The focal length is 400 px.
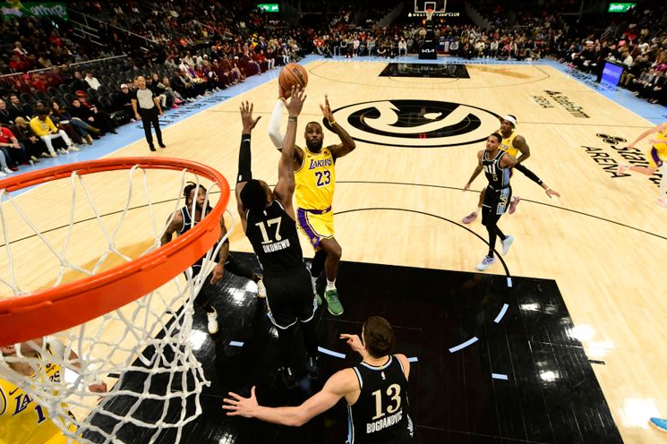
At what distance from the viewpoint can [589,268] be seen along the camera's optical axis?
189 inches

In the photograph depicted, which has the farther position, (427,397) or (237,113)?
(237,113)

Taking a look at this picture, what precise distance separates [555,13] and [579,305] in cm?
2981

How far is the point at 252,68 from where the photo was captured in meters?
18.3

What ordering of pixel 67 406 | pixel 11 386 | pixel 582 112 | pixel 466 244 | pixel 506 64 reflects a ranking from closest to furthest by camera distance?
pixel 11 386 < pixel 67 406 < pixel 466 244 < pixel 582 112 < pixel 506 64

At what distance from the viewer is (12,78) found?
9927mm

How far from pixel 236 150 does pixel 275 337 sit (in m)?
5.84

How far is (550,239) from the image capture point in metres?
5.41

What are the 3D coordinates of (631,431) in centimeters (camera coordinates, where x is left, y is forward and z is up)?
(-224, 297, -158)

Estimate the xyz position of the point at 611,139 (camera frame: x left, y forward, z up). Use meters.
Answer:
(-6.36, 9.16, 1.89)

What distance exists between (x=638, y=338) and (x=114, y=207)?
716 centimetres

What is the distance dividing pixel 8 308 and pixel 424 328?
331cm

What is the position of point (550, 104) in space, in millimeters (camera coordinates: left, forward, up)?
(-6634, 12277, 3598)

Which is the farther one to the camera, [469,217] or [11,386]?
[469,217]

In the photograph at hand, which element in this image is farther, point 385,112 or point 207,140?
point 385,112

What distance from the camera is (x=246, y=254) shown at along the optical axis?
524 centimetres

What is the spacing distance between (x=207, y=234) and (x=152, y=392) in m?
2.07

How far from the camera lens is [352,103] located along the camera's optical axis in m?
12.4

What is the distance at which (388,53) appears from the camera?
22953mm

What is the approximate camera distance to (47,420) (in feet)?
6.88

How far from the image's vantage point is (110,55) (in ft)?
47.2

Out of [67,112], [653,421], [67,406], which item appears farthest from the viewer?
[67,112]

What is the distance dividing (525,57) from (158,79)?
61.2 ft
